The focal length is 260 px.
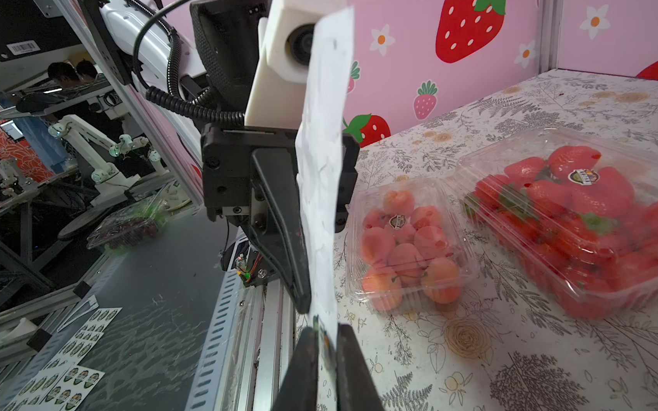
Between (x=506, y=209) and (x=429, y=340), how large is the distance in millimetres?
160

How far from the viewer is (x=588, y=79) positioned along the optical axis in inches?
22.34

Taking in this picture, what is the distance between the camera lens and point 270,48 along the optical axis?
0.353ft

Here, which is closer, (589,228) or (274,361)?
(589,228)

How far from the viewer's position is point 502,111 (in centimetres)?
59.0

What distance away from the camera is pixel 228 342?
0.357 m

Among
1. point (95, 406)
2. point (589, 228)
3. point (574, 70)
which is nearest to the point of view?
point (589, 228)

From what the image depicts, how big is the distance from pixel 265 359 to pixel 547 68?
3.025 ft

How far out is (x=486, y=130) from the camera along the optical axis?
0.551 meters

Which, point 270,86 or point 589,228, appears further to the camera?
point 589,228

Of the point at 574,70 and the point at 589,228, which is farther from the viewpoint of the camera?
the point at 574,70

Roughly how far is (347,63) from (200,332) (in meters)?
0.429

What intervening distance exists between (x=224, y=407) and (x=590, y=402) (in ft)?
1.091

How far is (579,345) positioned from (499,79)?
0.709m

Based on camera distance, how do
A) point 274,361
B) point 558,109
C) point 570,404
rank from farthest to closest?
1. point 558,109
2. point 274,361
3. point 570,404

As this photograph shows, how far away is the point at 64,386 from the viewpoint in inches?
15.57

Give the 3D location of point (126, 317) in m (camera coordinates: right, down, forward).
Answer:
(-0.369, 0.190, 0.475)

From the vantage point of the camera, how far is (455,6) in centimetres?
62.0

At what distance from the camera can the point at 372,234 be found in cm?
33.1

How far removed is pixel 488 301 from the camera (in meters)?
0.285

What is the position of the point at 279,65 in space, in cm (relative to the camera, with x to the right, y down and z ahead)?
(-2.2, -5.8, 11.4)

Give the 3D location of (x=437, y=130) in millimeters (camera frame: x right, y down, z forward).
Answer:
(260, -168, 622)

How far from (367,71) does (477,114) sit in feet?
0.940
